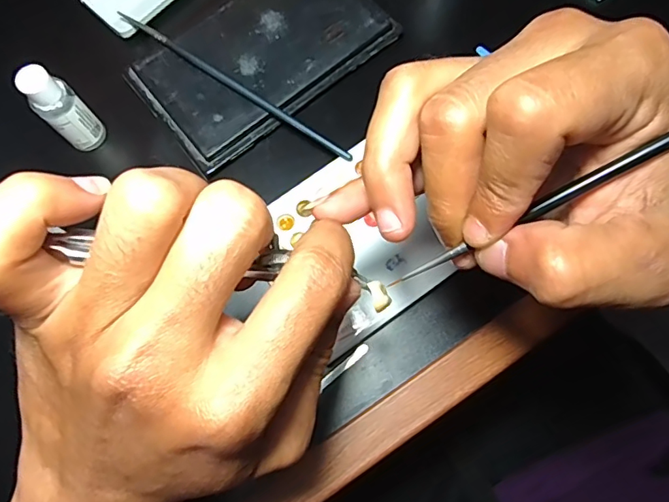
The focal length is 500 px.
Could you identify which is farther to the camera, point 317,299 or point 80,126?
point 80,126

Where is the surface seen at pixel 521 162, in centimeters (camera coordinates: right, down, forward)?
(5.0, -2.4, 13.6)

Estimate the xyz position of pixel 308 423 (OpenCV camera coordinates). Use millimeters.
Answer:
(-9, 59, 173)

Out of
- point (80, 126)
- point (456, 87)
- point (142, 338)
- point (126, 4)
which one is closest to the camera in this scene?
point (142, 338)

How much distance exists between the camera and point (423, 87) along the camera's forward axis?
15.8 centimetres

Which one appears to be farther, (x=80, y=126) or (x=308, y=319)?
(x=80, y=126)

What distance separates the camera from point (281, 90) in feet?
0.992

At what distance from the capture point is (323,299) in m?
0.144

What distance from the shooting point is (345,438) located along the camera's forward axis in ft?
0.857

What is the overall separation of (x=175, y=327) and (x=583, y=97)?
118 millimetres

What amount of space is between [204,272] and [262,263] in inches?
1.40

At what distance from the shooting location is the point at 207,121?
299 millimetres

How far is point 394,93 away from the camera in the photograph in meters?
0.158

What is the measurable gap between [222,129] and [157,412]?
20.4 centimetres

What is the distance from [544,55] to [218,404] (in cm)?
13.6

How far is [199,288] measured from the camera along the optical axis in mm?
127

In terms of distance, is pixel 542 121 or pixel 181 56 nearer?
pixel 542 121

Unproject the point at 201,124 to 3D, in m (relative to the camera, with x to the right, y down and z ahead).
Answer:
(-0.079, -0.075, 0.299)

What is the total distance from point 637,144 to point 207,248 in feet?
0.413

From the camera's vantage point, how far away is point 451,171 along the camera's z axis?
0.154 meters

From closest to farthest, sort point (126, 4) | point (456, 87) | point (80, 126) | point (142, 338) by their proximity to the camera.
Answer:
point (142, 338) < point (456, 87) < point (80, 126) < point (126, 4)

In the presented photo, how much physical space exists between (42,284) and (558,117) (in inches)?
5.47

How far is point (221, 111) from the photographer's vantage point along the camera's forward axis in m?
0.301
